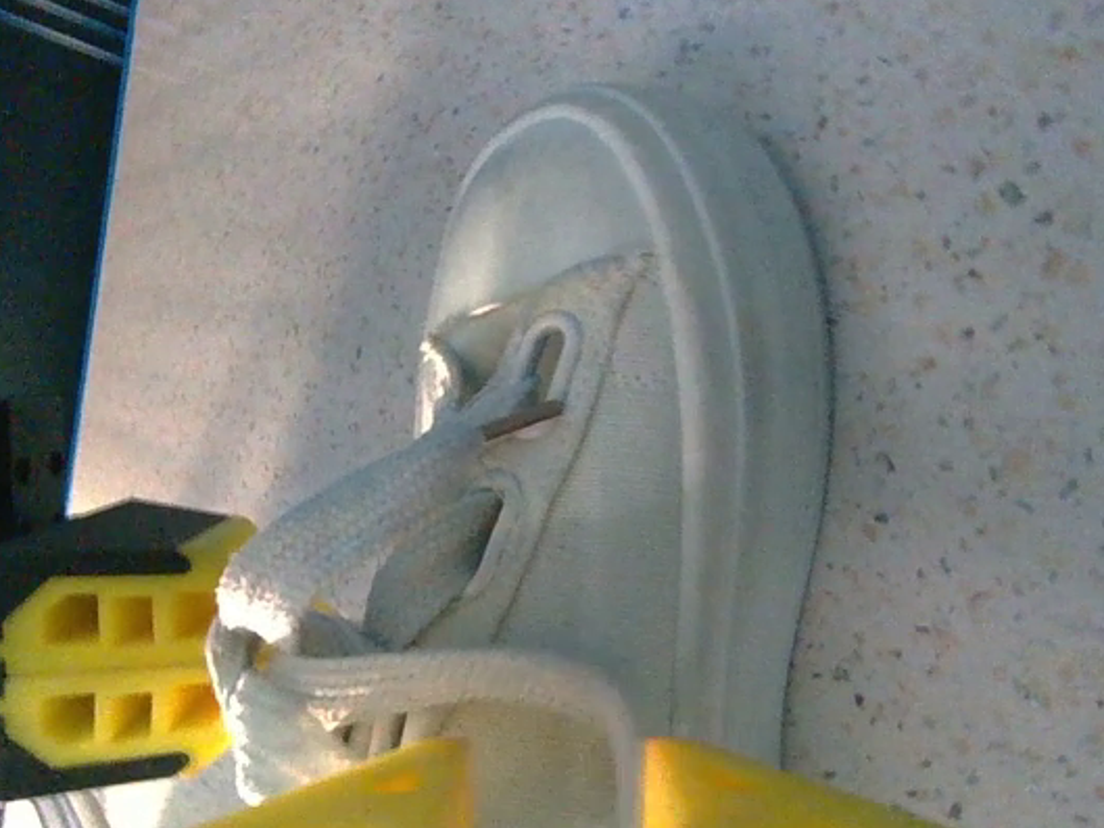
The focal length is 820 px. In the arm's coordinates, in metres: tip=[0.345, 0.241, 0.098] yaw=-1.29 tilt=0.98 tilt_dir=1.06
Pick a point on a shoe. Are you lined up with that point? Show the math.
Shoe: at (589, 532)
Going straight down, the gripper lands at: (891, 713)
Error right in the picture: about -0.025 m
Error up in the picture: about 0.032 m
Picture right, in the arm's axes = (cos(yaw), sin(yaw)) = (cos(-1.29), sin(-1.29)) = (0.277, -0.961)
Picture up, in the arm's axes = (-sin(yaw), cos(yaw)) = (0.961, 0.277)
Move = error right * picture right + error up * picture up = -0.025 * (0.277, -0.961) + 0.032 * (0.961, 0.277) = (0.024, 0.033) m
New position = tip + move = (0.345, 0.241) + (0.024, 0.033) = (0.369, 0.274) m
Length of the move = sqrt(0.024^2 + 0.033^2) = 0.041 m
Lined up (within 0.02 m)? 0.041 >= 0.02, so no
